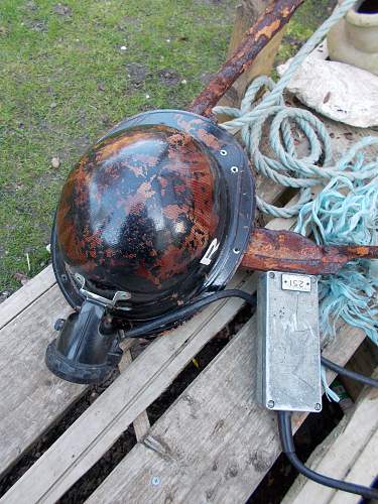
The metal junction box at column 288, row 343 lies at roughly 0.724 m from the camera.
From the metal junction box at column 288, row 343 to the mining helmet at column 145, row 231 it is 0.214 m.
The actual distance between pixel column 353, row 431 and pixel column 272, row 333 is close to 0.147 m.
In this image, the depth of pixel column 353, row 431 is roughly 0.736 m.
